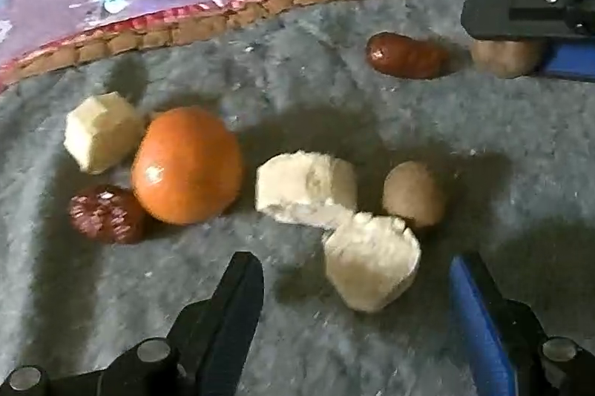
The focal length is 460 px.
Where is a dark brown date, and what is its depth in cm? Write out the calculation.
Location: (396, 54)
Endpoints: (366, 47), (445, 67)
Size in pixels = sqrt((445 - 366)^2 + (67 - 47)^2) = 81 px
Real size: about 3.2 cm
Distance from the camera = focal length * real size / size in pixels = 460 * 3.2 / 81 = 18.2 cm
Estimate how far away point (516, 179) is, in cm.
15.2
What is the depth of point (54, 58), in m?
0.173
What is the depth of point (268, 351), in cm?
11.8
